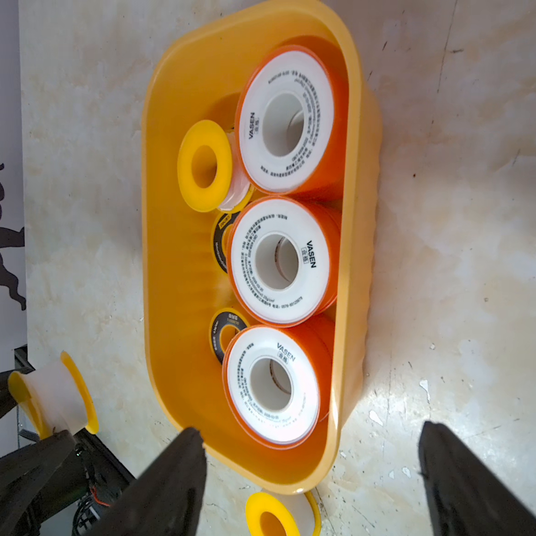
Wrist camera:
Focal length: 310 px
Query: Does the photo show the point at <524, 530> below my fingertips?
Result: Yes.
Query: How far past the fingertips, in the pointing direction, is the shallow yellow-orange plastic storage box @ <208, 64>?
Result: Around 17.1 centimeters to go.
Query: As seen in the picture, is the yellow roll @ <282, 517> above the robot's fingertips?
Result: No.
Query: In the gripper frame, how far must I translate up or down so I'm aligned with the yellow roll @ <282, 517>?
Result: Go 17.4 centimeters down.
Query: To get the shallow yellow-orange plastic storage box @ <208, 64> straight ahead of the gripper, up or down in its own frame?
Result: It's up.
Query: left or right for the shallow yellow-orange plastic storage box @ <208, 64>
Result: From what I can see, left.
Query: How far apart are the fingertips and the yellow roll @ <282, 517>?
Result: approx 18.8 centimeters
